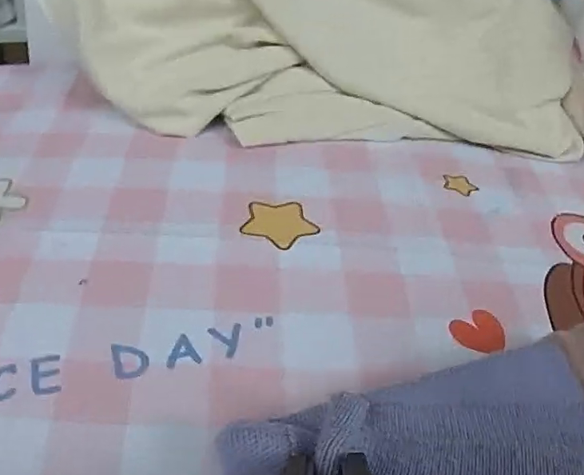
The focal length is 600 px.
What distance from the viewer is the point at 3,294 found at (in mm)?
219

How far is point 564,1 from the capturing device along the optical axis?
39.8 centimetres

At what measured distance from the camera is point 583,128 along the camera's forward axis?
0.369 metres

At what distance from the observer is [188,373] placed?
0.660 feet

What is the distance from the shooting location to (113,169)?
0.961 ft

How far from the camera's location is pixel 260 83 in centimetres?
33.8

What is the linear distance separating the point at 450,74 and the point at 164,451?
281 mm

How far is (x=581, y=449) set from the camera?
0.540 ft

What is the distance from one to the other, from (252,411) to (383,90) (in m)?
0.221

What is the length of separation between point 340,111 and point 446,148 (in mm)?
68

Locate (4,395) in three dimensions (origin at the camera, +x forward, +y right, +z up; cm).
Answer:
(18.3, -10.0, -5.1)

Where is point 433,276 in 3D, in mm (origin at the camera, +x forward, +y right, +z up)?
(256, 62, -16)

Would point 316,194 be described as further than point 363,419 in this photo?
Yes

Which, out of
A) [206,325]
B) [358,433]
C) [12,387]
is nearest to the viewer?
[358,433]

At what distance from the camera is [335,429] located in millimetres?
157

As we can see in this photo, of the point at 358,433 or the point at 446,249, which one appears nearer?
the point at 358,433

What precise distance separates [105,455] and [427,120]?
0.261 meters

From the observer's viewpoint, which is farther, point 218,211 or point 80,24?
point 80,24

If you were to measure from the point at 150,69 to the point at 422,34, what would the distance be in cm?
16.6

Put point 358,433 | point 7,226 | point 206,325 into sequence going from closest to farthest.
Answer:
point 358,433, point 206,325, point 7,226

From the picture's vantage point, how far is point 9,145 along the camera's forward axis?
0.997 feet

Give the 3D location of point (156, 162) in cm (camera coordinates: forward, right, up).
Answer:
(30.1, -7.0, 3.9)

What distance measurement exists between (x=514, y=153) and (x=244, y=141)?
0.556 ft
